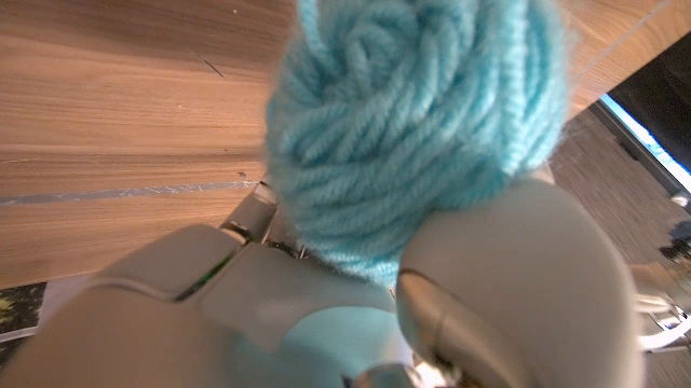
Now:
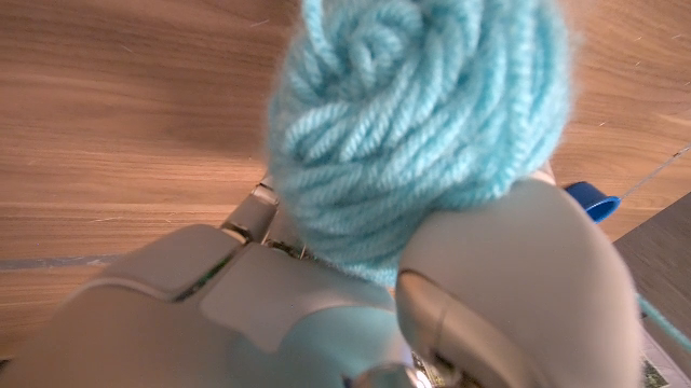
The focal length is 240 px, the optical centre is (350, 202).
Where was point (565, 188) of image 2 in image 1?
hidden
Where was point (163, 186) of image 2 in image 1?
[85, 129]
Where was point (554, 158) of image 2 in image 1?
hidden
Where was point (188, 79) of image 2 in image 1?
[103, 27]
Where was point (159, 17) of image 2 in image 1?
out of view
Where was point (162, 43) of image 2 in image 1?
out of view
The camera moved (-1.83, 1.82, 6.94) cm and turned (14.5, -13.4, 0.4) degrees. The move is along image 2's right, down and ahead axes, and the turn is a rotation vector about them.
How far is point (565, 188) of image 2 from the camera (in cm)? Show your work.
Match in image 1: hidden, so can't triangulate
Estimated depth ≈ 41.1 cm
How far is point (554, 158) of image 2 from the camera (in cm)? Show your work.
Match in image 1: hidden, so can't triangulate
Estimated depth ≈ 34.9 cm
